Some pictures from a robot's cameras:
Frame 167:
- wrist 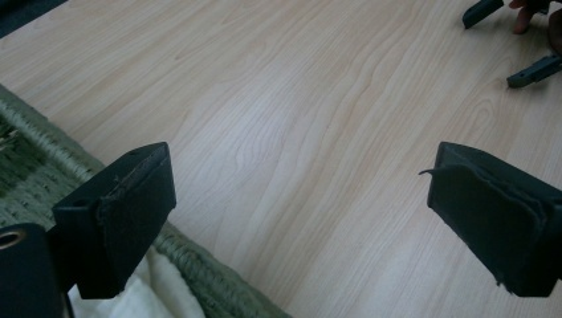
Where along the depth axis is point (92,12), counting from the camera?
~13.9 in.

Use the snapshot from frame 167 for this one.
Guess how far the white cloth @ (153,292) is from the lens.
~7.4 in.

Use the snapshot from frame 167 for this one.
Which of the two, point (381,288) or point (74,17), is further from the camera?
Point (74,17).

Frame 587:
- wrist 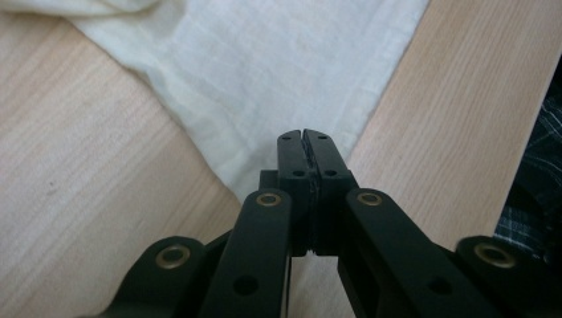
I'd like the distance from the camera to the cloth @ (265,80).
~4.6 in.

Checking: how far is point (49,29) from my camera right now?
~4.2 in.

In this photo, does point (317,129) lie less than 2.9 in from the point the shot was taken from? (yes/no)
No.

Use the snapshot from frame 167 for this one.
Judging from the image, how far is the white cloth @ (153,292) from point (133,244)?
~5.6 in.

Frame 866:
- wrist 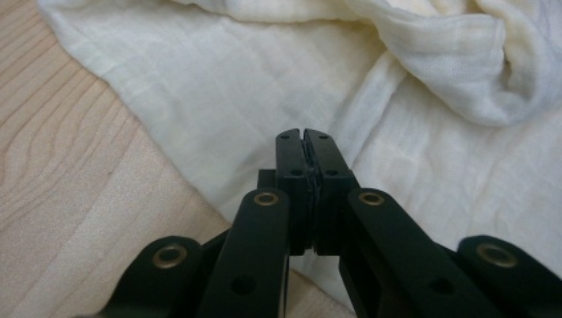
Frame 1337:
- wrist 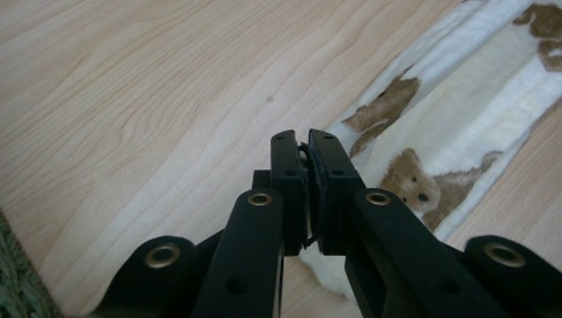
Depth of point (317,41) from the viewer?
~7.9 in.

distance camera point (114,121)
~7.2 in.

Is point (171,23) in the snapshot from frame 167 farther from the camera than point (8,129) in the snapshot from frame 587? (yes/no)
Yes.

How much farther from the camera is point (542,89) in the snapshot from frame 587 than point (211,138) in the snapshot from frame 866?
1.3 in.

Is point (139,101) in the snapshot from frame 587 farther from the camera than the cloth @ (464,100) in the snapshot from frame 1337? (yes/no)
No.

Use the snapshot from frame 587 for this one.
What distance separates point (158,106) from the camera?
~4.3 in.

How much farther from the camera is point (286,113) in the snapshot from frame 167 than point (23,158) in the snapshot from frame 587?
7.5 in.

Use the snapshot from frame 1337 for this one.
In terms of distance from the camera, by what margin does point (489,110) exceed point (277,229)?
~4.3 in.

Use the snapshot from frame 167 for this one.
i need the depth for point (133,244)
~2.8 in.

